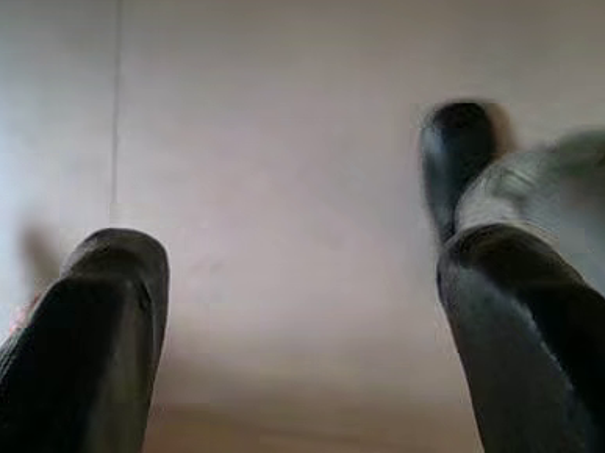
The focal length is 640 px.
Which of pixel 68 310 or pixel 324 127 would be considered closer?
pixel 68 310

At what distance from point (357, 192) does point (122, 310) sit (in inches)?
21.08

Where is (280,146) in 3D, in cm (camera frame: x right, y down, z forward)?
(-2.1, -7.6, 59.7)

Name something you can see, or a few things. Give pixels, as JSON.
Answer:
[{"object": "pale tiled floor", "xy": [274, 42]}]

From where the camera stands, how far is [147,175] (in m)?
0.615

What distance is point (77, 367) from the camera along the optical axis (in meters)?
0.063

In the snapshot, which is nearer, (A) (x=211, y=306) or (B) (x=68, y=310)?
(B) (x=68, y=310)

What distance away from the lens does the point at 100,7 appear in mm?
585

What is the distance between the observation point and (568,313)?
7.2cm

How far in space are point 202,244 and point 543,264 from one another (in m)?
0.557

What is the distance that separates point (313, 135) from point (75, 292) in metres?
0.529

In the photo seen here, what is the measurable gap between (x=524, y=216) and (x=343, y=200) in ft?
1.116

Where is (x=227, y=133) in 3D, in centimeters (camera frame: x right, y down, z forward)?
(-7.1, -8.8, 59.9)

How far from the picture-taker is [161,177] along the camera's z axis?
2.016 feet

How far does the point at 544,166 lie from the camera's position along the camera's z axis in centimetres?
29.2

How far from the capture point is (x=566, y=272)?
81 mm

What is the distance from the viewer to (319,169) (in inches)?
23.58

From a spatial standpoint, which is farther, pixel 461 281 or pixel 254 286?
pixel 254 286
